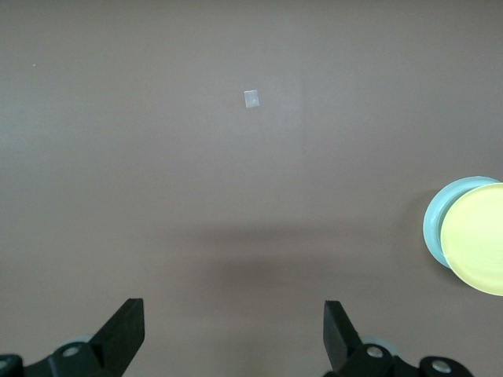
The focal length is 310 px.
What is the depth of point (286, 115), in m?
0.552
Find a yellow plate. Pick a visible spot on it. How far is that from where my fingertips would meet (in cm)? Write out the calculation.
Where the fingertips would meet: pixel (234, 306), depth ≈ 16.4 cm
Yellow plate: pixel (472, 225), depth ≈ 45.4 cm
Ahead = object depth - fingertip depth = 45.4 - 16.4 = 29.0 cm
Right of the fingertips ≈ 33.9 cm
Down from the fingertips ≈ -1.1 cm
Distance = √(ahead² + right² + down²) = √(29.0² + 33.9² + (-1.1)²) = 44.6 cm
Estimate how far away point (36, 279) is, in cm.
62.9
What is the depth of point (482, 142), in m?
0.537
